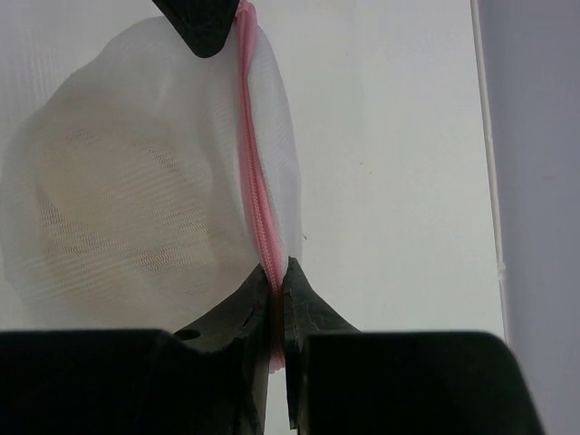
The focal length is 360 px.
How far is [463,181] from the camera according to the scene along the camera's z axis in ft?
1.41

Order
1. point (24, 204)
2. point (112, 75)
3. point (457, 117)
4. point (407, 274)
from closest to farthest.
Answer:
point (24, 204)
point (112, 75)
point (407, 274)
point (457, 117)

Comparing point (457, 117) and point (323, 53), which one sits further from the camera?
point (457, 117)

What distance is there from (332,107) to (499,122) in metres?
0.26

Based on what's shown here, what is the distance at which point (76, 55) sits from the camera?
9.68 inches

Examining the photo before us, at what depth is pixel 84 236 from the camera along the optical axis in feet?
0.80

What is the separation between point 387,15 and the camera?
382 millimetres

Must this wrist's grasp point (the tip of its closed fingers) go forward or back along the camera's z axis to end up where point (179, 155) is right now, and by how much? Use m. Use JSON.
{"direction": "forward", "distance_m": 0.118}

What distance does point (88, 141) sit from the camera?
0.25 metres

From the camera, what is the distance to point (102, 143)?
0.25m

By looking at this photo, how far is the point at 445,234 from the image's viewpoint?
412mm

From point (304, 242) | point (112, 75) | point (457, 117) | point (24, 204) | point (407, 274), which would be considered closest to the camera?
point (24, 204)

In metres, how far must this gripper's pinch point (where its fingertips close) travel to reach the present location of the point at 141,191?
0.15

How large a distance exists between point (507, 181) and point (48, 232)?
0.50 metres

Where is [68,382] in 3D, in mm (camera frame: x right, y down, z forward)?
(-20, 14, 31)

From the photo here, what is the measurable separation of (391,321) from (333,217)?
12.8 centimetres

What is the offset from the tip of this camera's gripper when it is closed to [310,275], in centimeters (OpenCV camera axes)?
(2.2, 3.2, 17.8)

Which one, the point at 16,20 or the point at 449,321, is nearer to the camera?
the point at 16,20

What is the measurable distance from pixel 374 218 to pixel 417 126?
121 millimetres

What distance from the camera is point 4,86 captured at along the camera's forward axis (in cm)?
22.7

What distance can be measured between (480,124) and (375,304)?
271mm

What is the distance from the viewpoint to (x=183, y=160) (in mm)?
268

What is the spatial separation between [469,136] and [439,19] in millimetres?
143

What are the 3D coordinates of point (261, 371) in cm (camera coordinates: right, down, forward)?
(-0.8, 4.0, 9.6)

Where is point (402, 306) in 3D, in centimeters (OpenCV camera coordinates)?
(11.7, 9.2, 37.8)

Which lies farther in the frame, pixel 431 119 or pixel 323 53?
pixel 431 119

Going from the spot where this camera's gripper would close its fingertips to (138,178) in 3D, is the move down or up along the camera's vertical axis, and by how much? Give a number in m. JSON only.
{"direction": "up", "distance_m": 0.049}
